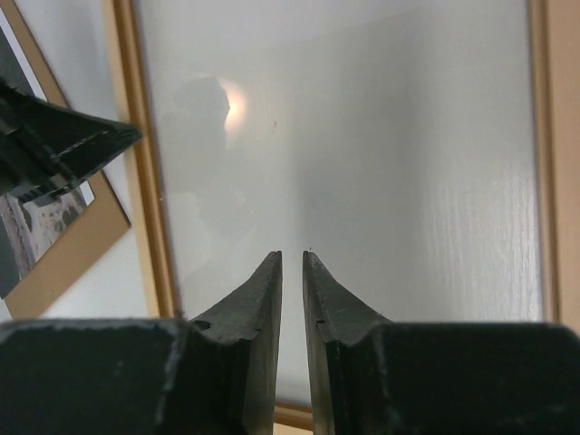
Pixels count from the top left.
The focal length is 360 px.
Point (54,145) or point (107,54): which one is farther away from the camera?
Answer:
Point (107,54)
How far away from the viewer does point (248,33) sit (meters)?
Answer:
0.279 meters
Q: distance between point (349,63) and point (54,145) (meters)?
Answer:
0.219 meters
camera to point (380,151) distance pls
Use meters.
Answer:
0.242 meters
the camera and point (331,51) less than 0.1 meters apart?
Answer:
No
